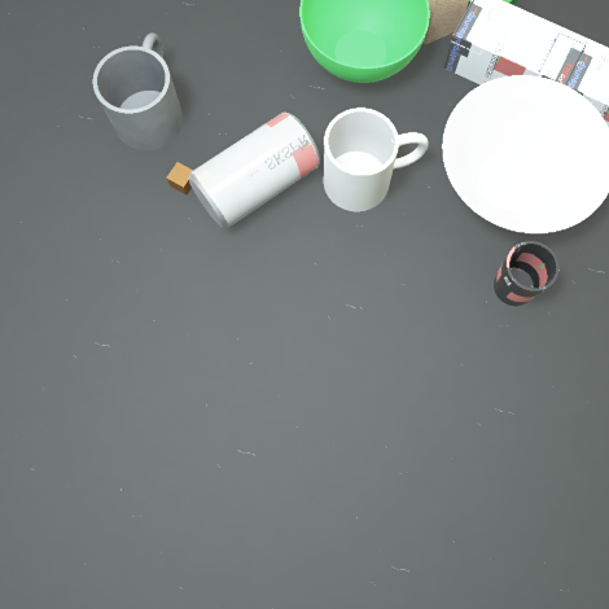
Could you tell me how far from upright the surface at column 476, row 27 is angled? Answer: 90 degrees
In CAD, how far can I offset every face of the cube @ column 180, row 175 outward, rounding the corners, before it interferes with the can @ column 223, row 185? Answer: 6 millimetres
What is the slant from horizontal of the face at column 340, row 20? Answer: 45 degrees
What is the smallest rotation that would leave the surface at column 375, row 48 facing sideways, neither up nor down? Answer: 90 degrees
